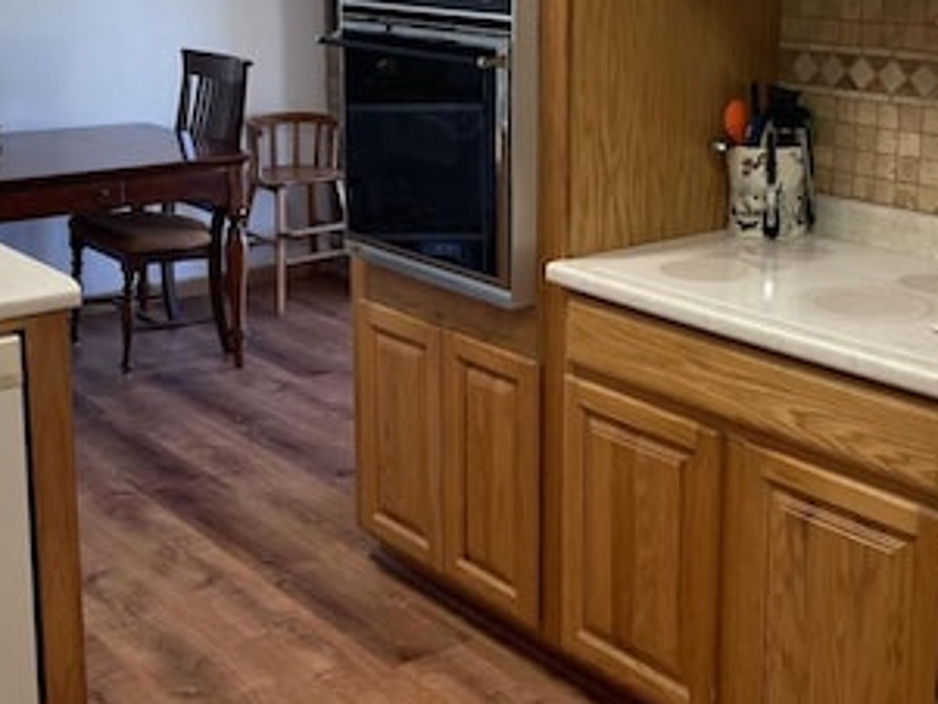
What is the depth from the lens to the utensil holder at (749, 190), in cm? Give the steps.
Opposite edges: (750, 144), (756, 232)
True size across the line of sight ≈ 17.3 cm
Apparent size = √((756 - 750)² + (232 - 144)²) = 88 px
Focal length ≈ 1490 px
Distance from the camera = focal length × true size / apparent size = 1490 × 17.3 / 88 = 292.9 cm
